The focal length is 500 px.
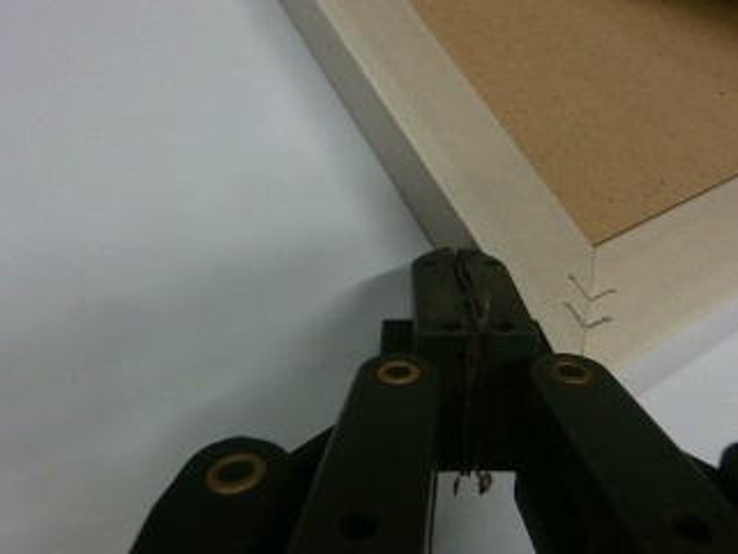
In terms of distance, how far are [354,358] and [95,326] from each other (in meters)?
0.067

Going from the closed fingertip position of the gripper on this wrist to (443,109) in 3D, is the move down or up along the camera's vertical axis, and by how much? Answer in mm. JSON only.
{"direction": "up", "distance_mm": 58}

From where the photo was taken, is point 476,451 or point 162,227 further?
point 162,227

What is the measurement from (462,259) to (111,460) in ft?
0.308

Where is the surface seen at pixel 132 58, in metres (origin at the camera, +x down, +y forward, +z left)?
(-0.073, 0.174, 0.079)

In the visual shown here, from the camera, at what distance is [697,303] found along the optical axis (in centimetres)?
12.3

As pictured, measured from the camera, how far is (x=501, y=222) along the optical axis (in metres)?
0.124

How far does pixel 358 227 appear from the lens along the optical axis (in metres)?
0.153

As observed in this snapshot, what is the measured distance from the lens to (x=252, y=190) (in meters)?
0.157

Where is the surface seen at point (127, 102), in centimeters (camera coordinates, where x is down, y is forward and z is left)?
(-5.6, 16.6, 7.7)

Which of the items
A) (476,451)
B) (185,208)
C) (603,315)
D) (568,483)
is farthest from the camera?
(185,208)

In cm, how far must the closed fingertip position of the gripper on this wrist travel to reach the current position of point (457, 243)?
2.2

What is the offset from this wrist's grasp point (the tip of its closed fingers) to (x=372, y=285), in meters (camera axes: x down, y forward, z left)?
(-0.005, 0.031, 0.017)

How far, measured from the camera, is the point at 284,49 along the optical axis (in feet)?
0.598

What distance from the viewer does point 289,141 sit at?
166 mm

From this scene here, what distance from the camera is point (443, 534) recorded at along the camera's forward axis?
4.17 inches

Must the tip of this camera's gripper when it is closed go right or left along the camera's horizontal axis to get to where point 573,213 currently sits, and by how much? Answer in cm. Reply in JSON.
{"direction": "right", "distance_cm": 4.4}

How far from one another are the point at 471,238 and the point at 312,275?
0.050m

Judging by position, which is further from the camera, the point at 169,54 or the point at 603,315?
the point at 169,54

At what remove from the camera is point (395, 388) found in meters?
0.068

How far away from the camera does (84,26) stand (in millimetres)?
177

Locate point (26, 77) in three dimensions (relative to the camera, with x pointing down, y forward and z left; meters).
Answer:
(-0.063, 0.165, 0.107)

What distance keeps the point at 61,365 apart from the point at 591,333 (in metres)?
0.129

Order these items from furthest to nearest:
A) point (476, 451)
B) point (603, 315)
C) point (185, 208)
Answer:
1. point (185, 208)
2. point (603, 315)
3. point (476, 451)

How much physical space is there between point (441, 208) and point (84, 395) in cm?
10.0
